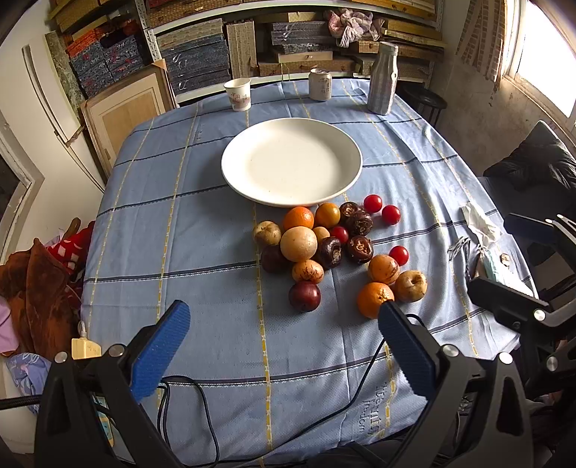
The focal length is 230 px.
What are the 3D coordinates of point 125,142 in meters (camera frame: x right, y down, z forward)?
(-0.498, -0.289, 0.539)

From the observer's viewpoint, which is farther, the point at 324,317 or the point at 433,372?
the point at 324,317

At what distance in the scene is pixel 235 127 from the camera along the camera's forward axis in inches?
20.55

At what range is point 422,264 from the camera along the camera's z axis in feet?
1.029

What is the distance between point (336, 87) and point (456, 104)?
4.290ft

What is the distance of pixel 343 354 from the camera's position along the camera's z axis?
255mm

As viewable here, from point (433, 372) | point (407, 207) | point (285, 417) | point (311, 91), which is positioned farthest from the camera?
point (311, 91)

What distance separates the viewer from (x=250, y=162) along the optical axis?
0.430m

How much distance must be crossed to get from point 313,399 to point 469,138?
6.009 feet

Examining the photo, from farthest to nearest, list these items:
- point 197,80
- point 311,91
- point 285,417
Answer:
point 197,80, point 311,91, point 285,417

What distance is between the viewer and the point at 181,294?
30.7cm

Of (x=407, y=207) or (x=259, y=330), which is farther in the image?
(x=407, y=207)

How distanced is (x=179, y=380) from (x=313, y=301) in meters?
0.213

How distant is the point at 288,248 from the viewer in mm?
278

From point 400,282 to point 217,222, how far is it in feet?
0.971

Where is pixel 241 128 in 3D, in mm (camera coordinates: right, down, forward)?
(-114, -263, 519)

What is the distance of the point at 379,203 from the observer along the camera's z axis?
0.350 meters

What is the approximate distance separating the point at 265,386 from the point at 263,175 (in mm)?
343

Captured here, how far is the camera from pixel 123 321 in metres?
0.277

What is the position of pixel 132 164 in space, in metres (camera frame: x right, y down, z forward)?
(-0.396, -0.182, 0.471)

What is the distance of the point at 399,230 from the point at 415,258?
5.4 centimetres

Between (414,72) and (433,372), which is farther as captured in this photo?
(414,72)

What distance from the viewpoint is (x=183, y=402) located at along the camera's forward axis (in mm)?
220
